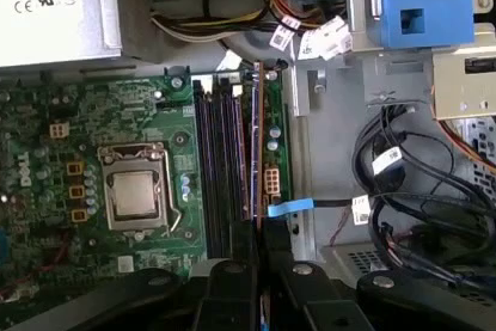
1. width of the processor socket at <134, 169>? (in mm) Number only.
50
